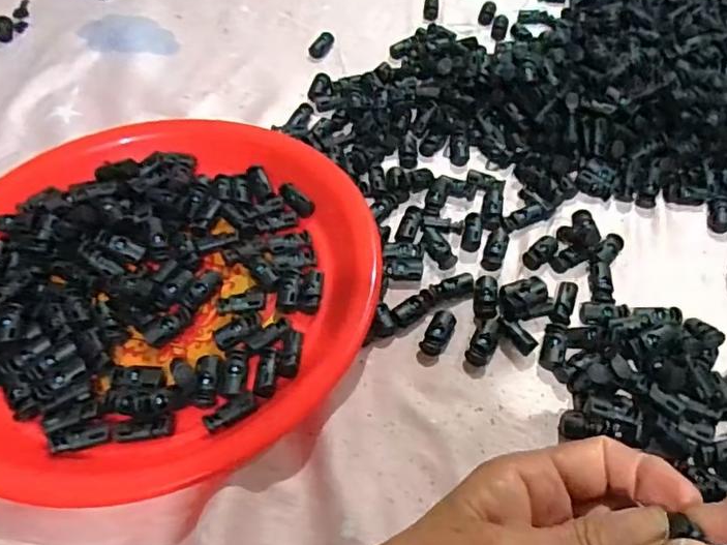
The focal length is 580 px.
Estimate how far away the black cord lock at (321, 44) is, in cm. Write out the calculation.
Edges: (331, 32), (311, 59)
Physical size ≈ 2.9 cm
Size in pixels = √((331 − 311)² + (59 − 32)²) = 34 px
Depth = focal length × physical size ÷ size in pixels = 580 × 2.9 ÷ 34 = 49.5 cm
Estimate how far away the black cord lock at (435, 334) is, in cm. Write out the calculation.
Edges: (449, 311), (426, 357)
Physical size ≈ 3.0 cm
Size in pixels = √((449 − 426)² + (357 − 311)²) = 51 px
Depth = focal length × physical size ÷ size in pixels = 580 × 3.0 ÷ 51 = 34.1 cm
